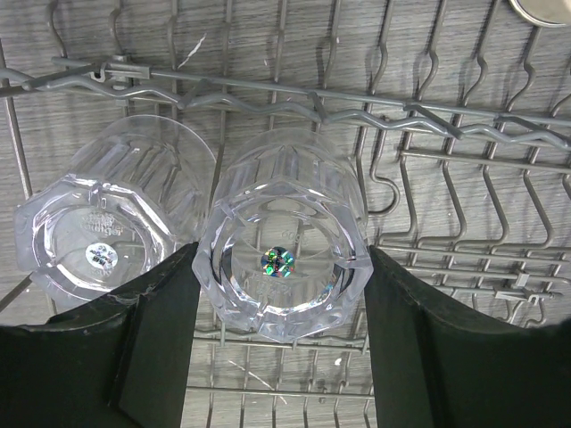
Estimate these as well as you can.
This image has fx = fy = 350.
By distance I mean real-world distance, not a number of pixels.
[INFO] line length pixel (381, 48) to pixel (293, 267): 139 millimeters
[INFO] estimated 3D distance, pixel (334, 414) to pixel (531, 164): 281 millimeters
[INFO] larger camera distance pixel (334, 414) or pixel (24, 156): pixel (334, 414)
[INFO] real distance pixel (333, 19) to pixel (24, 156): 207 millimeters
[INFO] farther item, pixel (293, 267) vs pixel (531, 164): pixel (531, 164)
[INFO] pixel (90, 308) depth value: 80 millimeters
